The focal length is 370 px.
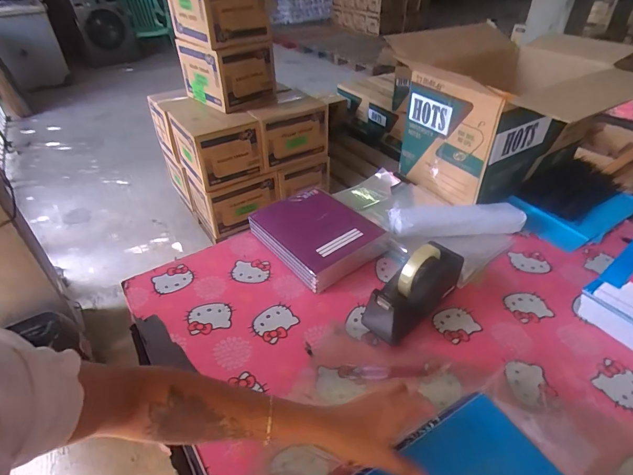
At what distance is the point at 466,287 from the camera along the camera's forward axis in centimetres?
77.2

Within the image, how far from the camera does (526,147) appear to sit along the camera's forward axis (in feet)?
3.077

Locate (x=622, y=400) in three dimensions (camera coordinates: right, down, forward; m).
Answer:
(0.479, 0.255, 0.585)

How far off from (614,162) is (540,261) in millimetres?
1737

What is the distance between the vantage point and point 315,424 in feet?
1.381

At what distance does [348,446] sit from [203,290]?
0.468 m

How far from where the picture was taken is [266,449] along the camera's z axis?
522 millimetres

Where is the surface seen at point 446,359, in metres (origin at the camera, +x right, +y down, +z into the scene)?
(0.223, 0.209, 0.641)

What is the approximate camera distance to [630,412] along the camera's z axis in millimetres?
571

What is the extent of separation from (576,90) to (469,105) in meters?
0.215

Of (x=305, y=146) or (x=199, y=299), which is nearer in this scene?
(x=199, y=299)

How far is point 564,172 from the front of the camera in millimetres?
1081

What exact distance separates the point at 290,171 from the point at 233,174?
36.8 cm

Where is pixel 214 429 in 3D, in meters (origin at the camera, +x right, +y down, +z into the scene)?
(-0.111, 0.208, 0.406)

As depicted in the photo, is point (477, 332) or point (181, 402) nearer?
point (181, 402)

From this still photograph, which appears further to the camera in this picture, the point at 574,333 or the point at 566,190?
the point at 566,190

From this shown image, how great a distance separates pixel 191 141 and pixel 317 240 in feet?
4.481

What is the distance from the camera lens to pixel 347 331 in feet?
2.259

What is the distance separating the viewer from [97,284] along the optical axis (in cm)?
213.1

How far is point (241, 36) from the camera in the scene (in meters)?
2.047

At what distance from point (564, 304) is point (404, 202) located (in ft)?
1.524

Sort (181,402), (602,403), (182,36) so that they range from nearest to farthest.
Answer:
1. (181,402)
2. (602,403)
3. (182,36)

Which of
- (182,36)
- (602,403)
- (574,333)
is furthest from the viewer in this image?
(182,36)
